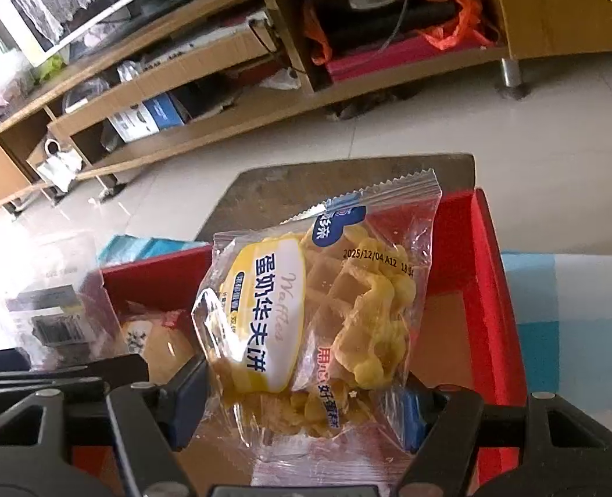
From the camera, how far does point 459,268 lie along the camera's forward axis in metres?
0.253

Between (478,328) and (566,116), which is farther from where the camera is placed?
(566,116)

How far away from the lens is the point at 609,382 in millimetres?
176

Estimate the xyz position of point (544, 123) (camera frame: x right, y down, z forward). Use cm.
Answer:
(45.7, -24.1, 71.6)

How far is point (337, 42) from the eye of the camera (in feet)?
2.545

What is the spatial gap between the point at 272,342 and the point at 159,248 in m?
0.349

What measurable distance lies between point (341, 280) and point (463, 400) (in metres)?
0.050

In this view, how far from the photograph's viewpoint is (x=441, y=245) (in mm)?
244

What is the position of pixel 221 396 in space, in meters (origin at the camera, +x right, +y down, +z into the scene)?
(-0.026, 0.045, 0.125)

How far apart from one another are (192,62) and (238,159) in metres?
0.301

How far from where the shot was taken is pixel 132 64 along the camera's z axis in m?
0.846

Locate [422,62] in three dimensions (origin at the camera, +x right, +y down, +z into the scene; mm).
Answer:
(221, -352, 747)

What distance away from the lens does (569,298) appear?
219 mm

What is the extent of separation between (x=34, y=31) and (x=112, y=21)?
0.801ft

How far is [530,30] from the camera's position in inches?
24.05

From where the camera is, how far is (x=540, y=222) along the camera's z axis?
0.587m

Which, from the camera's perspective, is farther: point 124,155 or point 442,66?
point 124,155

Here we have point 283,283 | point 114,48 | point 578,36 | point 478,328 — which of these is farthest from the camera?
point 114,48

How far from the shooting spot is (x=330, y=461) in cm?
12.0

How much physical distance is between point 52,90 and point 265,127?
0.559 metres

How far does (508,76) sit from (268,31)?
484 millimetres

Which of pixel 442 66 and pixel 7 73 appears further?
pixel 7 73

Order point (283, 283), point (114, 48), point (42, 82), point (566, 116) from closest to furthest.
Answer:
point (283, 283) → point (566, 116) → point (114, 48) → point (42, 82)
